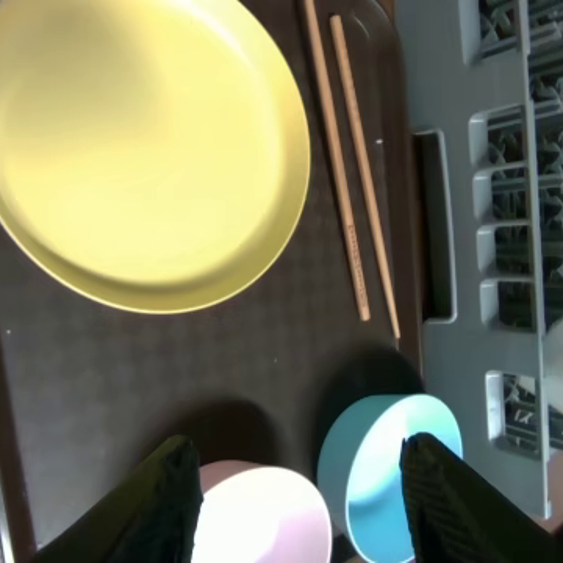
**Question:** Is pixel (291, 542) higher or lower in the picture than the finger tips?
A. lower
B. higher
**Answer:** A. lower

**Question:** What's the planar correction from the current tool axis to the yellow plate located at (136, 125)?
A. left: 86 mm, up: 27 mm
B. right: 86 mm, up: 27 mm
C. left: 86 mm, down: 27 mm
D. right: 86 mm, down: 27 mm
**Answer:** A. left: 86 mm, up: 27 mm

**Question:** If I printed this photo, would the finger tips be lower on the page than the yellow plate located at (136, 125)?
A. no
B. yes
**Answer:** B. yes

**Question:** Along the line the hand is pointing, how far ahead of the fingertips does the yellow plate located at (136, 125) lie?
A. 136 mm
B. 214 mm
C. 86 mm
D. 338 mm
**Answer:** B. 214 mm

